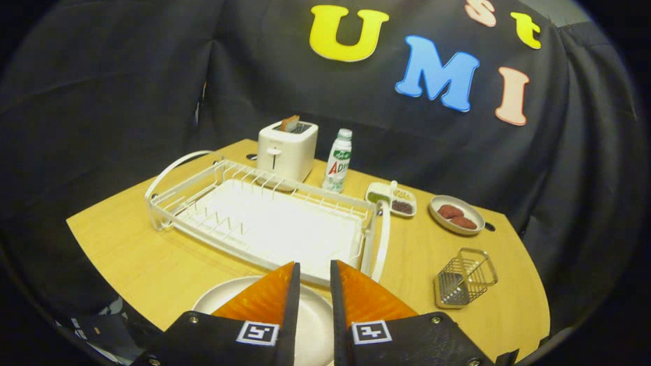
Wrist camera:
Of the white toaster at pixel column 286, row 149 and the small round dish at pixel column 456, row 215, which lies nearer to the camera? The white toaster.
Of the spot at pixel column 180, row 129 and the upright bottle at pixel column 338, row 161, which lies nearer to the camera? The upright bottle at pixel column 338, row 161.
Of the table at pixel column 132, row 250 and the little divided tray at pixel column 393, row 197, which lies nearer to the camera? The table.
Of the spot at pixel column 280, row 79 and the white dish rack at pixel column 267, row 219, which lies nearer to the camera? The white dish rack at pixel column 267, row 219.
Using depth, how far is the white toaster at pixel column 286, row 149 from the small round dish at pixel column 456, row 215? Approx. 55.5 cm.
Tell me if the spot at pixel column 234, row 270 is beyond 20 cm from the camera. Yep.
